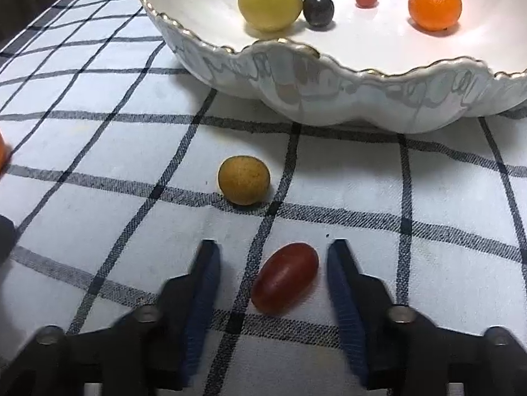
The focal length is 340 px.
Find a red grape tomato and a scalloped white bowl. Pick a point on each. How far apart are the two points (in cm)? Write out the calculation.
Red grape tomato: at (285, 277), depth ≈ 11.6 cm
Scalloped white bowl: at (380, 101), depth ≈ 12.8 cm
Gap in the image plane ≈ 7.4 cm
Depth gap = 12.8 − 11.6 = 1.2 cm
Distance = √(gap in the image plane² + depth gap²) = √(7.4² + 1.2²) = 7.5 cm
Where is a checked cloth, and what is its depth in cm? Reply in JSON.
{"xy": [380, 196], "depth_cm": 15.4}
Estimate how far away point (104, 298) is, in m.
0.12
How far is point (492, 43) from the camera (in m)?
0.21
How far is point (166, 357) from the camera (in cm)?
6.1
